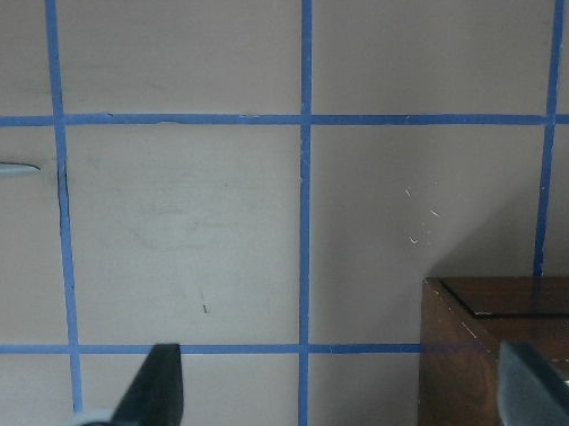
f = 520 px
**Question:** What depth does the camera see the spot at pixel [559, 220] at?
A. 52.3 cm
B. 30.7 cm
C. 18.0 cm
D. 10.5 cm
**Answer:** A

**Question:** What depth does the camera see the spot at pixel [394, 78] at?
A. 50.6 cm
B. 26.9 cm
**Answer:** A

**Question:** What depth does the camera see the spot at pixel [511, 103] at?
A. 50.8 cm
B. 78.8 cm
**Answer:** A

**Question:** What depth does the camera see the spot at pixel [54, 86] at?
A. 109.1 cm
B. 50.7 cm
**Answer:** B

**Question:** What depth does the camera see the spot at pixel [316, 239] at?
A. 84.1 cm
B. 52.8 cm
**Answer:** B

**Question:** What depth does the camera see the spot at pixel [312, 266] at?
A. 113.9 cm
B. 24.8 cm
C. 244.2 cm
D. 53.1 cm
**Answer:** D

